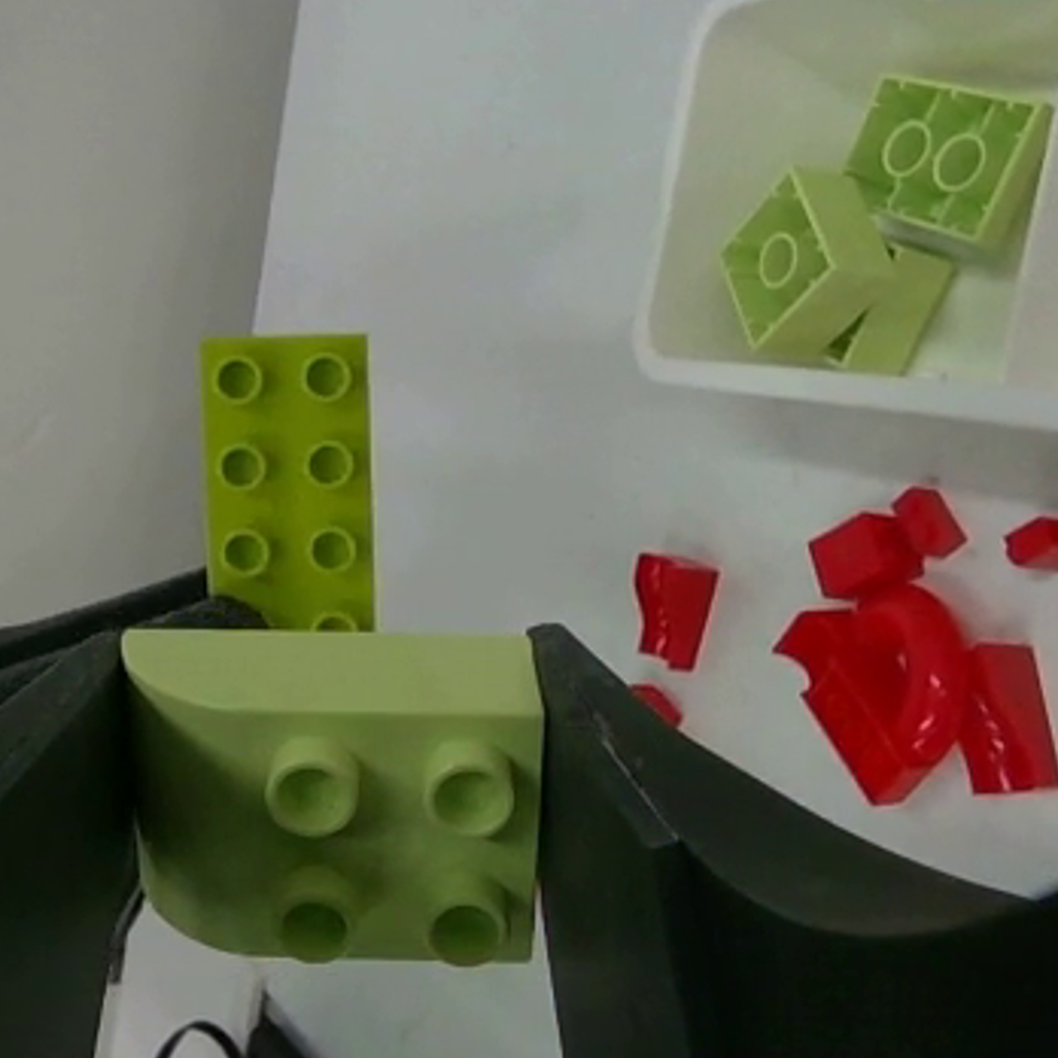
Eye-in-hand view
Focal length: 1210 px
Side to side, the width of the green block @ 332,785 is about 0.043 meters.
